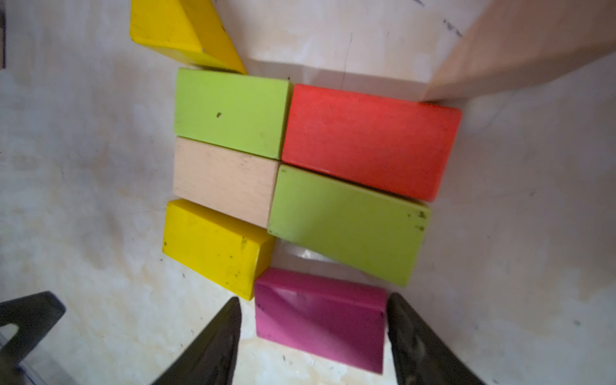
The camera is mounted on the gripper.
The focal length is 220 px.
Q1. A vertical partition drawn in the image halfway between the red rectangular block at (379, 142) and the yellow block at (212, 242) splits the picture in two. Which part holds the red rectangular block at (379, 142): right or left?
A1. right

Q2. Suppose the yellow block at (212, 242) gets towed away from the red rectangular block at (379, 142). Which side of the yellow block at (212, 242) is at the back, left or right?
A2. right

